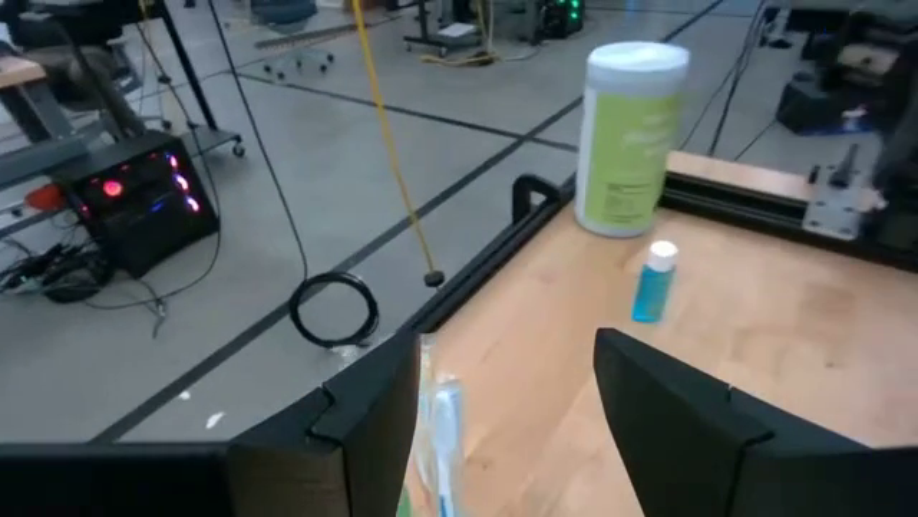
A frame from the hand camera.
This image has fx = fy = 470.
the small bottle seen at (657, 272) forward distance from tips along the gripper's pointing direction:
0.312 metres
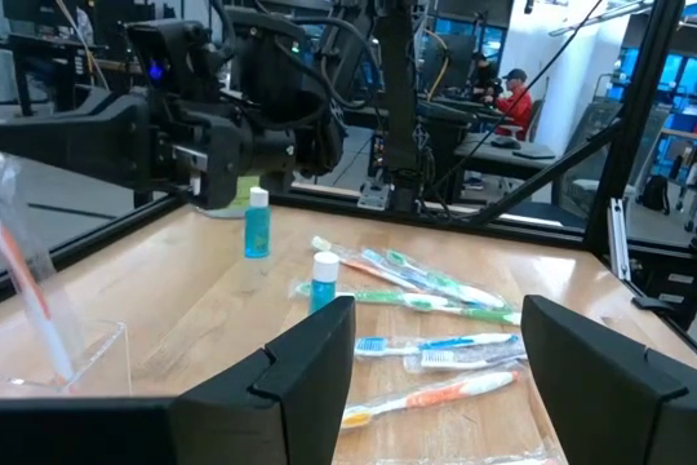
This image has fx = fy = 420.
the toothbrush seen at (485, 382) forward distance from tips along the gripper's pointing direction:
0.207 metres
